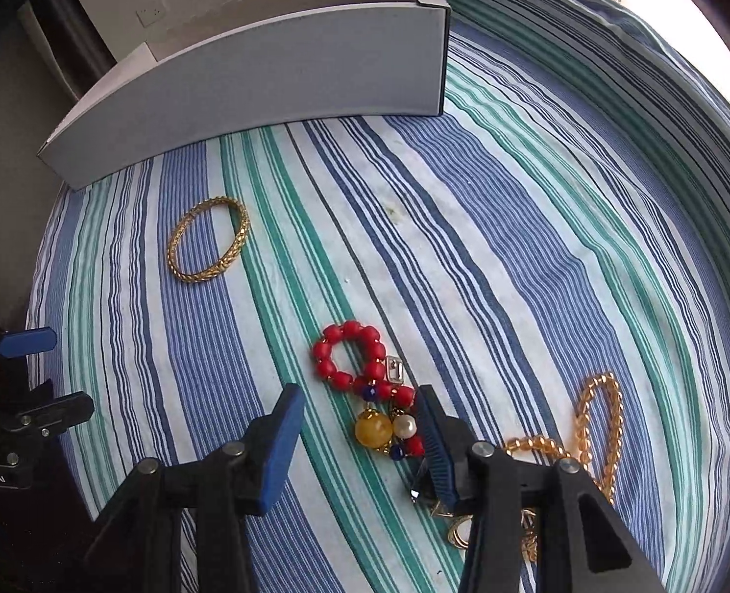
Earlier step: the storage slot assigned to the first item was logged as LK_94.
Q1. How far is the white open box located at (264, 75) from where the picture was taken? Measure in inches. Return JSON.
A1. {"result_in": 6.8}

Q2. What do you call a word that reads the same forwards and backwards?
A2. A palindrome

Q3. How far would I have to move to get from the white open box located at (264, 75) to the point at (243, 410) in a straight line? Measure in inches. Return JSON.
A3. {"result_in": 9.1}

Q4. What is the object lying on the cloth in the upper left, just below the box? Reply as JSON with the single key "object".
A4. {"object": "gold-coloured bangle"}

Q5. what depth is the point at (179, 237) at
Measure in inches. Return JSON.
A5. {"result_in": 7.4}

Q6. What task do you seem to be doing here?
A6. I seem to be picking up pieces of jewellery from a striped cloth, perhaps to put them in the box.

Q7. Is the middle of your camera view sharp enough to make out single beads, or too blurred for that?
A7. Sharp enough

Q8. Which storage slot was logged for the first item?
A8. The first item was assigned storage slot LK_94.

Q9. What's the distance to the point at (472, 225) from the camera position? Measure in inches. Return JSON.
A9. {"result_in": 6.6}

